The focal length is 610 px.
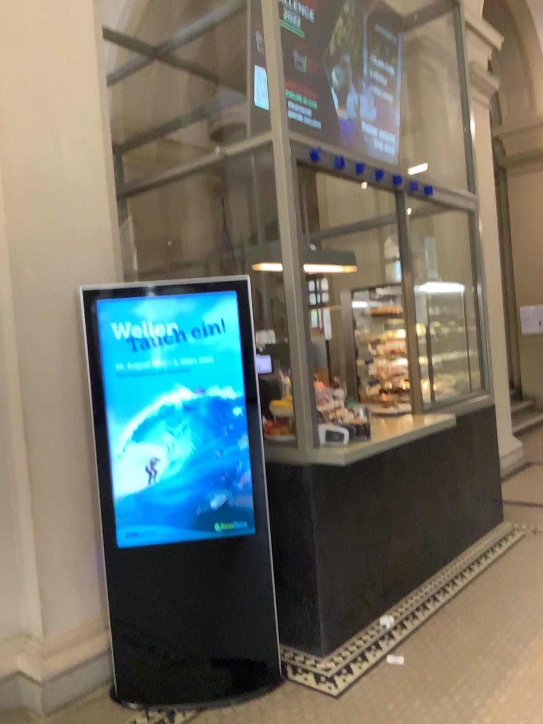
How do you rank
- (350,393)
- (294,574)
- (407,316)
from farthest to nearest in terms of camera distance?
1. (350,393)
2. (407,316)
3. (294,574)

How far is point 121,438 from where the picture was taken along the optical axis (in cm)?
272

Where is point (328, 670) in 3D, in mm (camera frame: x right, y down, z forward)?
(252, 1409, 2762)

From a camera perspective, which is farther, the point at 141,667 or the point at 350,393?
the point at 350,393

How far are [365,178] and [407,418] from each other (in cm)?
141

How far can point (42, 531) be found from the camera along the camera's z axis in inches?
107

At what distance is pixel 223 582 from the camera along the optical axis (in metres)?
2.76

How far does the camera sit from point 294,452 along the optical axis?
2.94 meters

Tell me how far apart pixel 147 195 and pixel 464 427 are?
8.73 feet

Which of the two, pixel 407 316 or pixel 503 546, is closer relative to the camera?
pixel 407 316

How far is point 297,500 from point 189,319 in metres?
1.01

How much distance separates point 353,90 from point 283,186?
1826mm

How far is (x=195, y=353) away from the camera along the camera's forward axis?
2740mm

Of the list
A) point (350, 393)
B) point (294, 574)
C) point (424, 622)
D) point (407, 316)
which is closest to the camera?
point (294, 574)

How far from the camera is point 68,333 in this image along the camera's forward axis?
284 centimetres

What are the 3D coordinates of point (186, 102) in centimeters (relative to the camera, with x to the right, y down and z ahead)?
(-53, -161, 379)

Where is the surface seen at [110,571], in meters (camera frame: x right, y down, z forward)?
(-0.74, 0.96, 2.77)

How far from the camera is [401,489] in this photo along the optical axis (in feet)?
11.8

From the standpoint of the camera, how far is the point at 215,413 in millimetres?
2752

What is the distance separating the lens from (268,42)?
9.30 ft

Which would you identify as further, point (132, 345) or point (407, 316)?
point (407, 316)

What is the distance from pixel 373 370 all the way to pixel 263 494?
1.37 meters

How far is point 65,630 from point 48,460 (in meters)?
0.77
